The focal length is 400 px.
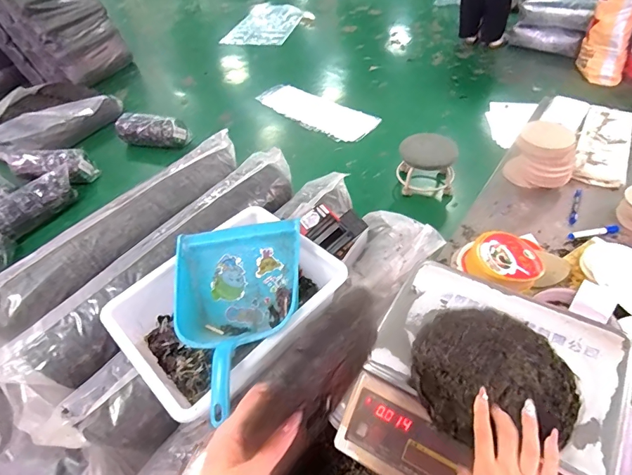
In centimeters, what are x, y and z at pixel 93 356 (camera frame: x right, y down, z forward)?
(-42.7, 22.8, 76.9)

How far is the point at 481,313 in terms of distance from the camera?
57.7 cm

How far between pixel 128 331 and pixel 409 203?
168.7 centimetres

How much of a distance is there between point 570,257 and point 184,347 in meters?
0.91

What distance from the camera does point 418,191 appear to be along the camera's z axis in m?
2.13

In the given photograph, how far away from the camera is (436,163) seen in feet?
6.47

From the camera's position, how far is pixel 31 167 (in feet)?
7.37

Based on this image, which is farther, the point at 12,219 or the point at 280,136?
the point at 280,136

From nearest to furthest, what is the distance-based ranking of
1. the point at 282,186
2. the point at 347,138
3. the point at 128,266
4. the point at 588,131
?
1. the point at 128,266
2. the point at 282,186
3. the point at 588,131
4. the point at 347,138

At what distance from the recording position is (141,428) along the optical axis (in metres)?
0.67

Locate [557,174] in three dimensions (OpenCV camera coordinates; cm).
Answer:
(67.7, -17.8, 111.9)

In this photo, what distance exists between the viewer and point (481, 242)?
34.47 inches

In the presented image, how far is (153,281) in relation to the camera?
2.317ft

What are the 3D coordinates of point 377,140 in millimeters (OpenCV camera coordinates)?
(371, -583, 2400)

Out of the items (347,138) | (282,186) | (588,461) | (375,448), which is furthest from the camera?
(347,138)

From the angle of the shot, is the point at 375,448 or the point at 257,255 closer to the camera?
the point at 375,448

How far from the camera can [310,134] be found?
8.306ft

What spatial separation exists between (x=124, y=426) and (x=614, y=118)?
165.7cm

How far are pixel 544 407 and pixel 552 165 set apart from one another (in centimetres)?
82.9

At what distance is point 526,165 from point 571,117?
0.39 m

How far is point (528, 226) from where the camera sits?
1.08m

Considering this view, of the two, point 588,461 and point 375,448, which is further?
point 375,448

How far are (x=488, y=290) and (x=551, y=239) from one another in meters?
0.56
